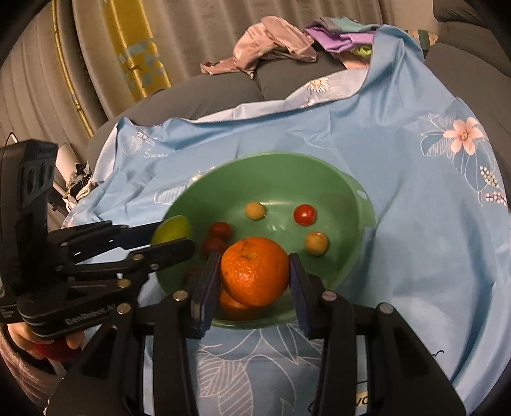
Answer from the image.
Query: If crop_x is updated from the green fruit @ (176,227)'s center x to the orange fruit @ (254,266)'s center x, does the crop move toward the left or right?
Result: right
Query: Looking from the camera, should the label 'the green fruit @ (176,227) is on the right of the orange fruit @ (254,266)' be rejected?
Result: yes
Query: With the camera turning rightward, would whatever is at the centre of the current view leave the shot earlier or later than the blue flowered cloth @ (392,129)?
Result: earlier
